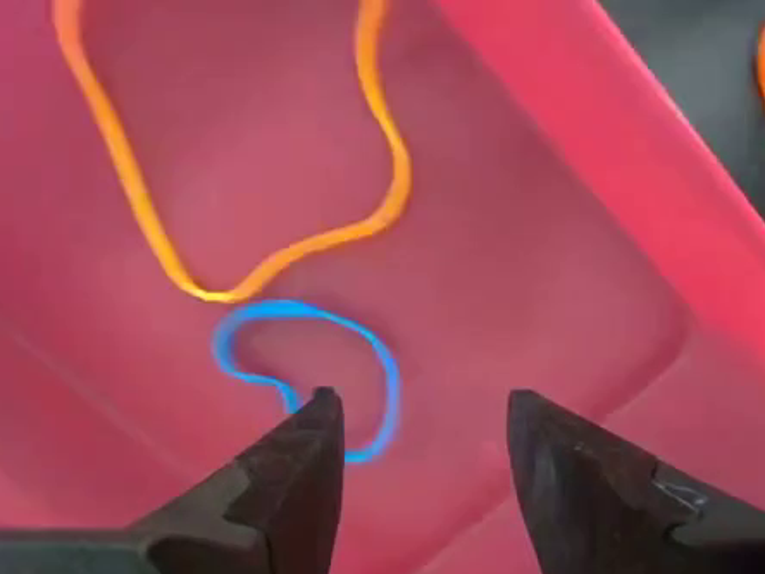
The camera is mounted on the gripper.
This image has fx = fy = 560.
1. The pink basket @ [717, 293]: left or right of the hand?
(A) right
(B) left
(A) right
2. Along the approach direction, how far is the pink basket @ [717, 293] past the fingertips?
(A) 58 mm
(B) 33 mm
(A) 58 mm
